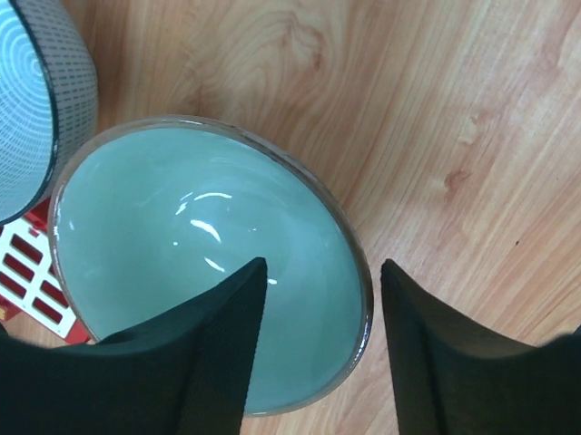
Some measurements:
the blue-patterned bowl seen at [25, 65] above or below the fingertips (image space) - Above.
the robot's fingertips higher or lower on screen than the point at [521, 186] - Lower.
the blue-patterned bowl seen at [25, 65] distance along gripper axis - 80 mm.
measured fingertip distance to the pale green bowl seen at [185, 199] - 61 mm.
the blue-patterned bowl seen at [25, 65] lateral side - Left.
